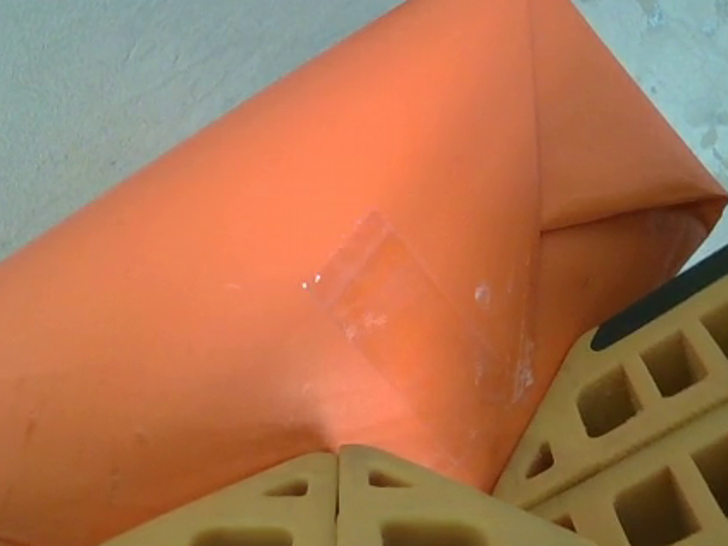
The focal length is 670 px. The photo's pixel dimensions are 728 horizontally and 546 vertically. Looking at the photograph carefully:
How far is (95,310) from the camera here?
0.267 feet

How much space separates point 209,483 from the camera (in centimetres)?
8.5

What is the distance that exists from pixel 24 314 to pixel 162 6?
0.671 feet

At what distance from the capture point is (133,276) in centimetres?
8.4

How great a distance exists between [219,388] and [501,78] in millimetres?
71

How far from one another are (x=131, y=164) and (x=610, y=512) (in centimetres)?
19.6

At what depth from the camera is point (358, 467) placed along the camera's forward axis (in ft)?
0.280

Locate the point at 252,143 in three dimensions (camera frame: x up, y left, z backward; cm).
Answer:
(1.9, 1.6, -9.6)

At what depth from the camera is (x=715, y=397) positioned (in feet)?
0.326

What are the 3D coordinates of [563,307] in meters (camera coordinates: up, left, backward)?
(-0.006, -0.035, -0.122)

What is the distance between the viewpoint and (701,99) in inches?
15.89

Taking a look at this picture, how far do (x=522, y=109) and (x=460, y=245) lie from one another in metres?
0.029

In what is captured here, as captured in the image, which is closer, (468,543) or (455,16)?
(468,543)

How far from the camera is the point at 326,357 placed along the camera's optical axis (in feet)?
0.309

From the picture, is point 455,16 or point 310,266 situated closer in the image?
point 310,266

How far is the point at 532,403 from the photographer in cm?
11.9

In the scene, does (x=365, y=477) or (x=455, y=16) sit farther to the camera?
(x=455, y=16)

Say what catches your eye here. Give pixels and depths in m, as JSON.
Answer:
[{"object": "orange paper", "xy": [183, 290], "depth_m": 0.086}]
